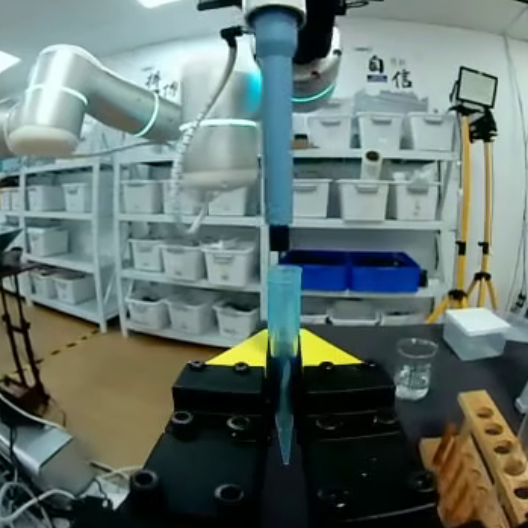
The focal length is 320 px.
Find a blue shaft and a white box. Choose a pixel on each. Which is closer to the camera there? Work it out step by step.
Blue shaft: at (274, 23), depth ≈ 10.1 cm
White box: at (362, 197), depth ≈ 176.1 cm
Compare the depths: 10.1 < 176.1
Closer: blue shaft
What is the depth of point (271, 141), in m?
0.107
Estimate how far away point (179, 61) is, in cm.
260.6
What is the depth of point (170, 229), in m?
2.580
